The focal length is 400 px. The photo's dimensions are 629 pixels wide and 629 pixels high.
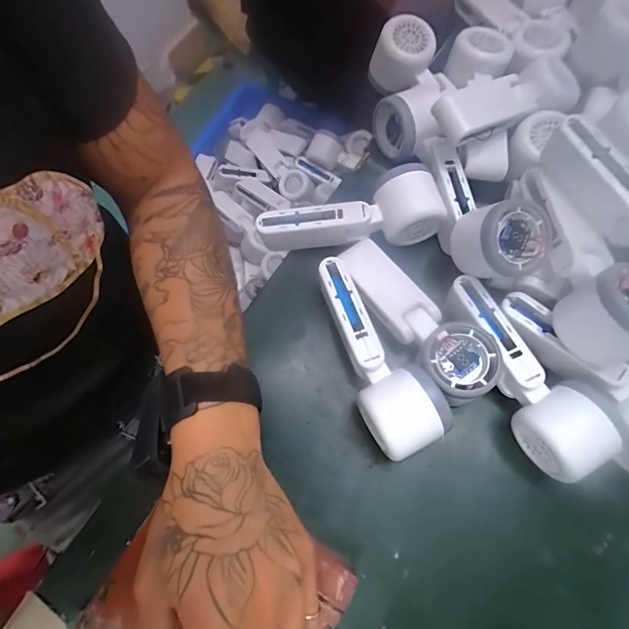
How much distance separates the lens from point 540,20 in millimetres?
389

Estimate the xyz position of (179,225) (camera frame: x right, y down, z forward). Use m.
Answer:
(-0.105, -0.069, 0.312)

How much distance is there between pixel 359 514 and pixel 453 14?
54.3 centimetres

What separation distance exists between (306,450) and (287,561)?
11.1 centimetres

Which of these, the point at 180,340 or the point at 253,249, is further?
the point at 253,249

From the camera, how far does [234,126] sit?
0.846m

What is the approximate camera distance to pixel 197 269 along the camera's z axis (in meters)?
0.308

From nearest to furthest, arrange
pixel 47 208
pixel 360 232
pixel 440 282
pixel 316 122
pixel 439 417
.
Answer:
pixel 47 208 → pixel 439 417 → pixel 360 232 → pixel 440 282 → pixel 316 122

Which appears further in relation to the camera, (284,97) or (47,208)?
(284,97)

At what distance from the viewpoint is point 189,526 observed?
0.221 metres

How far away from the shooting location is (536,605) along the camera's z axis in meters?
0.287

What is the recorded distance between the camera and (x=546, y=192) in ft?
1.068

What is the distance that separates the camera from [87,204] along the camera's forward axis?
0.279 metres

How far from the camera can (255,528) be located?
0.226 meters

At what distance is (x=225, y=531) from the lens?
219 millimetres

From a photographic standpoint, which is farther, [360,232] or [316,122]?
[316,122]

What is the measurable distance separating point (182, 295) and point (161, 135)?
12.2 cm

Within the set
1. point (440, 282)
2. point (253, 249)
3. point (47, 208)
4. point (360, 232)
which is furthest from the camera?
point (253, 249)

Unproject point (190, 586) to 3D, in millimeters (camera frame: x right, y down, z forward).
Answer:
(-62, 137, 202)

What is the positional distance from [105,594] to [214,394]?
0.151 m

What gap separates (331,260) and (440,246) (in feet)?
0.381

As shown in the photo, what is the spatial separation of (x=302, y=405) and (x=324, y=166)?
0.497 m

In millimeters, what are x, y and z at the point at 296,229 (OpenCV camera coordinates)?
(-16, -75, 352)
